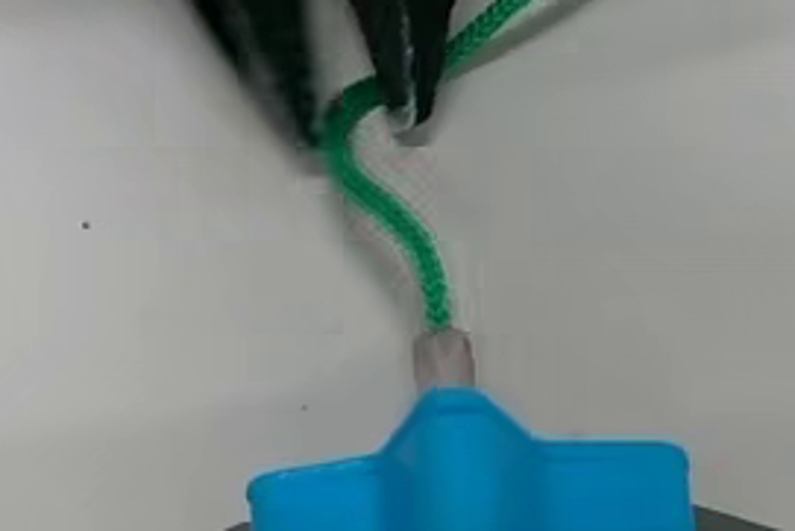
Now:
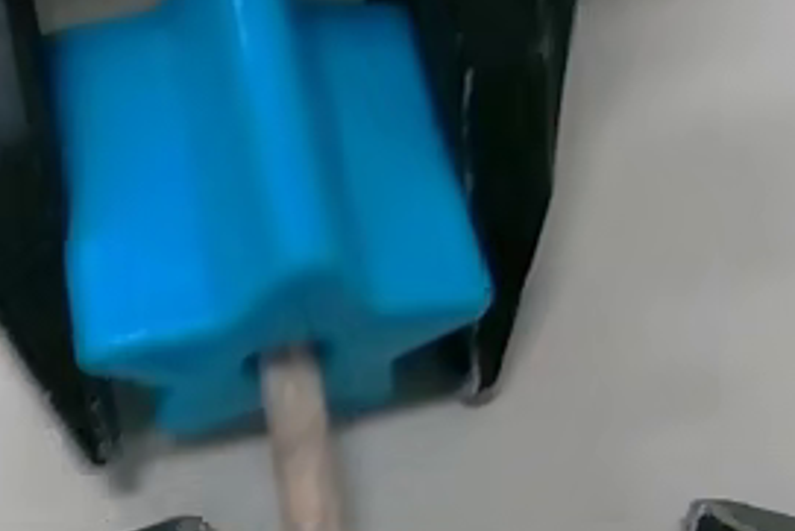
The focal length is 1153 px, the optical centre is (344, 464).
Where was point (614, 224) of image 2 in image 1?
out of view
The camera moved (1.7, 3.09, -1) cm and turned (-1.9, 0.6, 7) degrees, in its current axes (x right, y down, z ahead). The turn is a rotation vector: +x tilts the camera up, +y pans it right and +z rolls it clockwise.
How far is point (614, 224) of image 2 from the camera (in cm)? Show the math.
Same point in image 1: out of view, so can't triangulate
Estimated depth: about 11.4 cm
